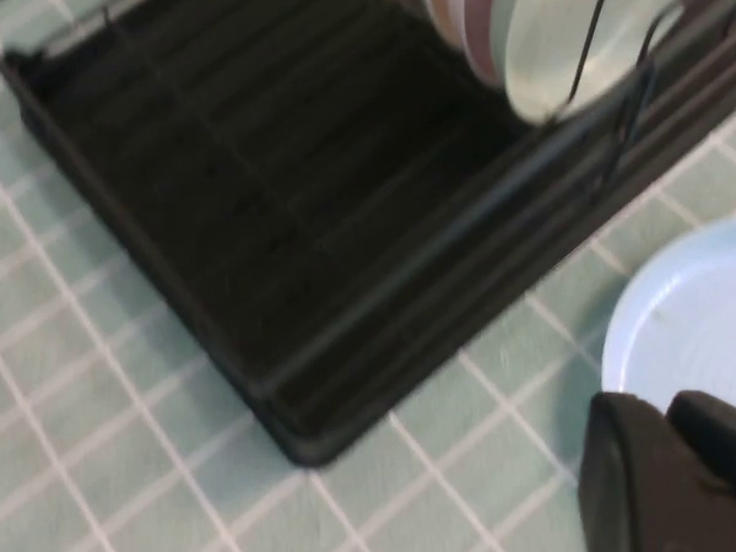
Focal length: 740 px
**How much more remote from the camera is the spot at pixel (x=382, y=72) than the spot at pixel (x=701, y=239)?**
6.7 centimeters.

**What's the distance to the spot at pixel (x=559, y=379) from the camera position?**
39.4 centimeters.

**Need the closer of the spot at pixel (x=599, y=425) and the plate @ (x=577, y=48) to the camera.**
The spot at pixel (x=599, y=425).

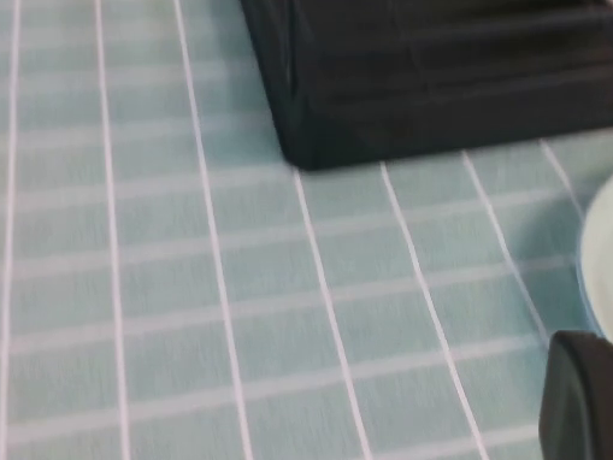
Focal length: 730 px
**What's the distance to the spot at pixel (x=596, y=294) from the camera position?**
36.8 centimeters.

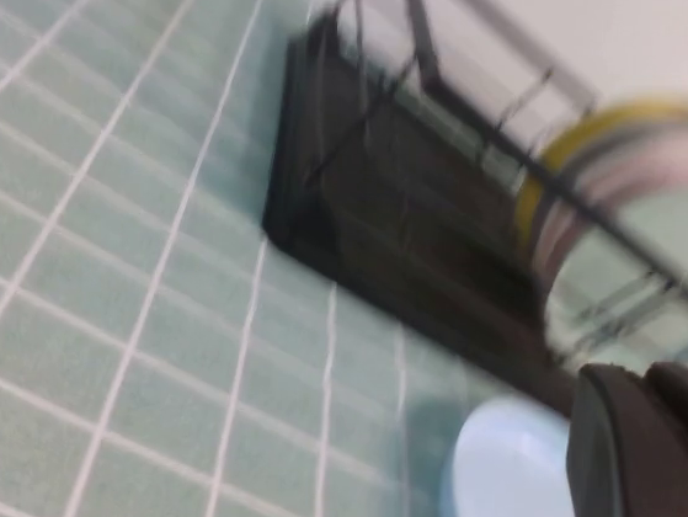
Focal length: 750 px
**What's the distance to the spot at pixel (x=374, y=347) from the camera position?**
43.1 centimeters.

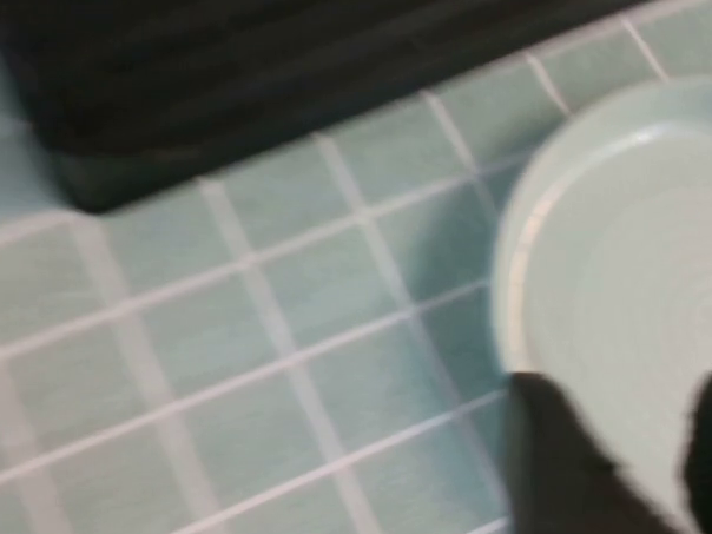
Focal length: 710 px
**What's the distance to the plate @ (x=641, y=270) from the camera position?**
32.0 centimeters.

